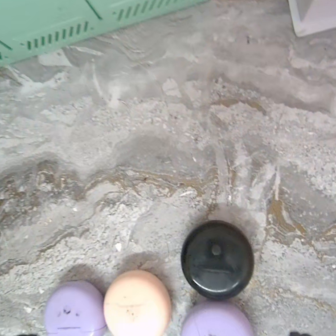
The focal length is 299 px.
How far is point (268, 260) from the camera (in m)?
0.209
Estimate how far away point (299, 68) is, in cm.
21.0
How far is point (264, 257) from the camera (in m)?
0.210
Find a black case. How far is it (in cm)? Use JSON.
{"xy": [216, 259], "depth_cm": 19.9}
